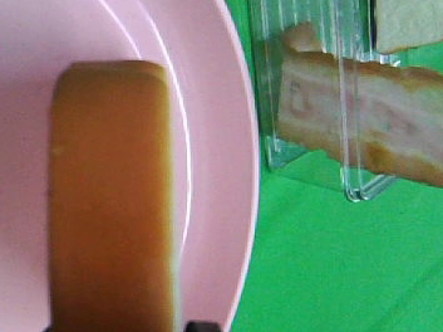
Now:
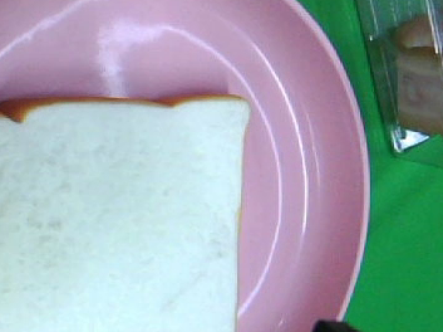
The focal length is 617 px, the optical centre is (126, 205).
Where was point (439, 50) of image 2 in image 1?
[338, 56]
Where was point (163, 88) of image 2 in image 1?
[39, 53]
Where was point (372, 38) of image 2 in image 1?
[259, 38]
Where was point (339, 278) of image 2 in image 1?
[219, 302]
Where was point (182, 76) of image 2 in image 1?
[63, 41]
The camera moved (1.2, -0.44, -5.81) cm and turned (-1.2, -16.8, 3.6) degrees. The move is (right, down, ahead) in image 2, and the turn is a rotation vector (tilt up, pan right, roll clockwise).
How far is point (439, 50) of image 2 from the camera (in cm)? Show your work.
In image 1: (338, 56)
Lens distortion: small
Corrected for the turn = (338, 56) rotated by (1.2, 16.8, -3.6) degrees = (560, -5)
Shift in x = 560 - 439 = 121 px
Pixels from centre = 560 - 126 = 434 px
Depth = (focal length · move right - pixels from centre · move ahead) / shift = (617 · 1.2 - 434 · (-5.81)) / 121 = (740.4 - (-2521.54)) / 121 = 3261.94 / 121 = 27.0 cm
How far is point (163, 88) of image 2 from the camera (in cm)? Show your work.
In image 1: (39, 53)
Lens distortion: small
Corrected for the turn = (39, 53) rotated by (1.2, 16.8, -3.6) degrees = (211, 39)
Shift in y = 39 - 88 = -49 px
Pixels from centre = 39 - 205 = -166 px
Depth = (focal length · move down - pixels from centre · move ahead) / shift = (617 · (-0.44) - (-166) · (-5.81)) / (-49) = (-271.48 - 964.46) / (-49) = -1235.94 / (-49) = 25.2 cm
